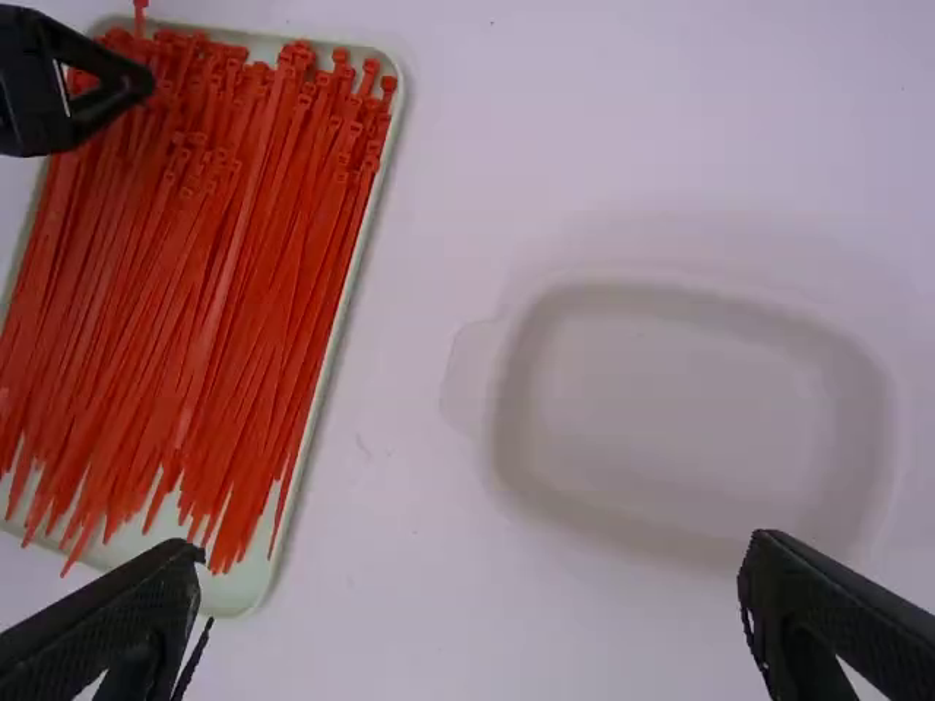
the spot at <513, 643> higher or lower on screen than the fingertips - lower
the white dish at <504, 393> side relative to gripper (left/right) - right
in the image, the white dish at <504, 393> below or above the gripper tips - above
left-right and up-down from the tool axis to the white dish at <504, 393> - right 1.7 cm, down 7.9 cm
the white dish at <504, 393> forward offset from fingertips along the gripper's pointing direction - 19.8 cm
